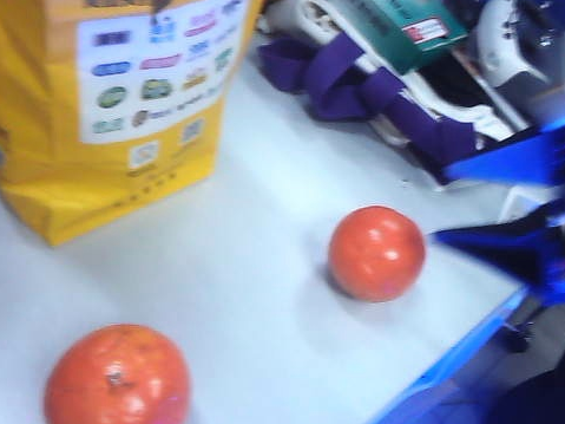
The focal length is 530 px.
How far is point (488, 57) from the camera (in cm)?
60.2
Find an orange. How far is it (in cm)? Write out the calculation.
Location: (376, 253)
Edge pixels: (328, 253), (426, 253)
Apparent span = 426 - 328 = 98 px
Real span ~ 7.5 cm
Depth = focal length * real span / apparent span = 530 * 7.5 / 98 = 40.6 cm
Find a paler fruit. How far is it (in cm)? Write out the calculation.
Location: (117, 396)
Edge pixels: (44, 398), (189, 398)
Apparent span = 189 - 44 = 145 px
Real span ~ 7.3 cm
Depth = focal length * real span / apparent span = 530 * 7.3 / 145 = 26.7 cm
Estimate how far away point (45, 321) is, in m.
0.354
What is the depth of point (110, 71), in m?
0.278
